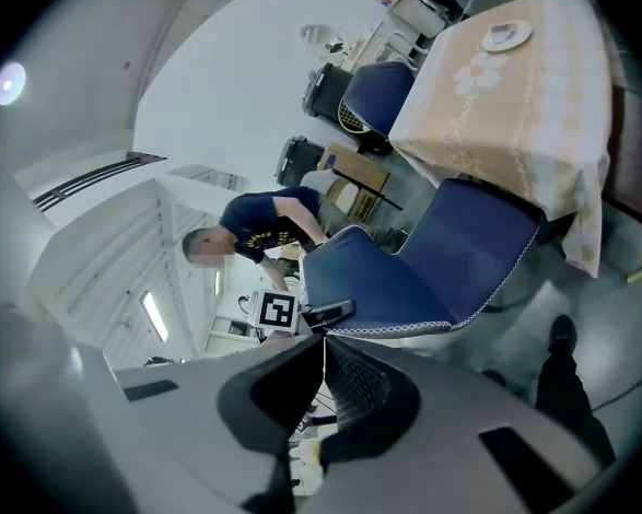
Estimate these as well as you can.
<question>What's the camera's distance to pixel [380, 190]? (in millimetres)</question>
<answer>1569</answer>
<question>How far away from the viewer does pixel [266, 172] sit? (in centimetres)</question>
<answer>220.0</answer>
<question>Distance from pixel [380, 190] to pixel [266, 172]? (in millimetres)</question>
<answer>1640</answer>
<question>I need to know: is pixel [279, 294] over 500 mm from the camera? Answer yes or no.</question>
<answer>no</answer>
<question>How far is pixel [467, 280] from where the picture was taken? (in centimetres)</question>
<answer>37.0</answer>
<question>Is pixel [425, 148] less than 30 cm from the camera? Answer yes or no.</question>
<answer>no</answer>
